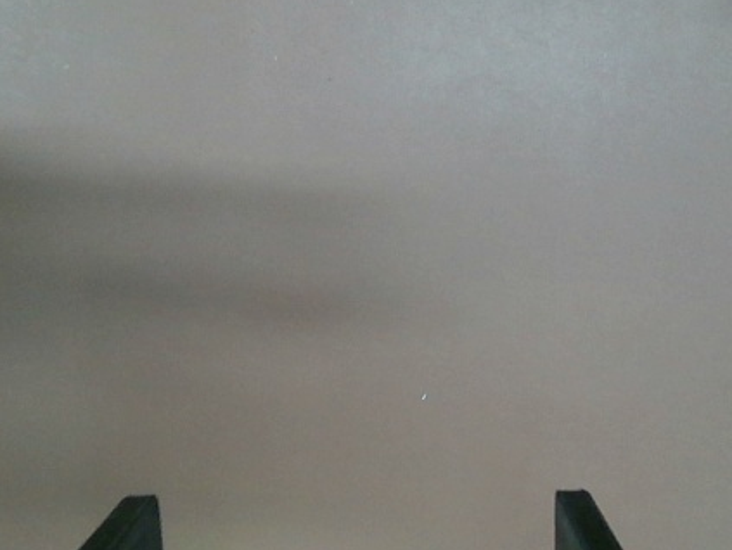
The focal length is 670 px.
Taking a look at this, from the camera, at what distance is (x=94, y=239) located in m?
0.648

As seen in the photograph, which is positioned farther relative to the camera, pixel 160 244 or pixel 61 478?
pixel 61 478

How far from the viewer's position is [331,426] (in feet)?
2.256

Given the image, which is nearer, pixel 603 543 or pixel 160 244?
pixel 603 543

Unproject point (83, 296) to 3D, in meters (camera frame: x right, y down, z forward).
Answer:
(-0.273, 0.021, 0.665)

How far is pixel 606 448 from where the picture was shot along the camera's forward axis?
67.8 cm

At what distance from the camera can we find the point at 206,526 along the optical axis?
28.60 inches

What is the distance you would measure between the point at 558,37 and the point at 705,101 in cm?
14.7

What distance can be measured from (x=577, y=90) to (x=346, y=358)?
1.094 ft

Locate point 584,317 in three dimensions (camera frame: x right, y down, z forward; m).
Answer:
(0.213, 0.041, 0.642)

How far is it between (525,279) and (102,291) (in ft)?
1.336

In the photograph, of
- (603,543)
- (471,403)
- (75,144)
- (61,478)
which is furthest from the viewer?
(61,478)

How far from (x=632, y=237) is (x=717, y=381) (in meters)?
0.177

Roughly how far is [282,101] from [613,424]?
45.4cm

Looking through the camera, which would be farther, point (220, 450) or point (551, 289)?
point (220, 450)

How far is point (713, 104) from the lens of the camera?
1.912 feet

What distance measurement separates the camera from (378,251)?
63.6 centimetres

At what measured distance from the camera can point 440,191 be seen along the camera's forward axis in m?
0.618

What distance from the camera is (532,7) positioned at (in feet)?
1.874

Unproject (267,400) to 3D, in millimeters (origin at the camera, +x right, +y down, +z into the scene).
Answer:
(-98, 126, 683)

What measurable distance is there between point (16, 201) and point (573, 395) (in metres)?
0.569

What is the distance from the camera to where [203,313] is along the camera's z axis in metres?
0.662

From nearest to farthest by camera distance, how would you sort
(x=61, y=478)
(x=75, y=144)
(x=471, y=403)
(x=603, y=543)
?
(x=603, y=543), (x=75, y=144), (x=471, y=403), (x=61, y=478)
